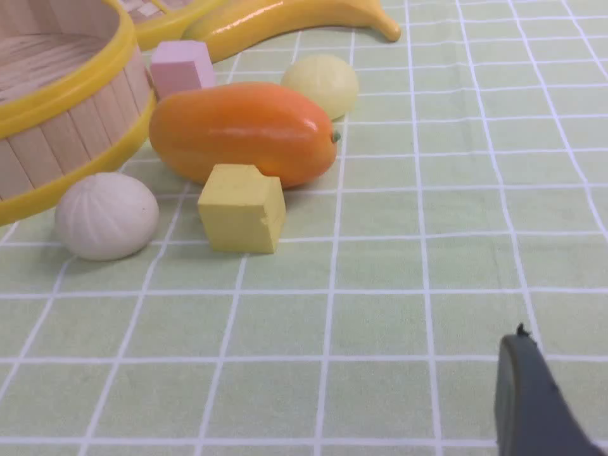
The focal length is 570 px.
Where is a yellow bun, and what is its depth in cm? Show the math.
Location: (321, 85)
Endpoints: (296, 60), (355, 102)
Span in pixels = sqrt((355 - 296)^2 + (102 - 60)^2) = 72 px
Real span: about 5.1 cm
Distance = focal length * real span / span in pixels = 570 * 5.1 / 72 = 40.4 cm
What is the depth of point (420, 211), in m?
0.33
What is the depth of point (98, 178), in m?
0.31
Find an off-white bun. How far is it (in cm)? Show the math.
Location: (106, 215)
Endpoints: (107, 172), (107, 260)
Span in pixels = 260 - 172 = 88 px
Real span: about 4.7 cm
Distance = focal length * real span / span in pixels = 570 * 4.7 / 88 = 30.4 cm
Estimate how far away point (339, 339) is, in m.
0.27
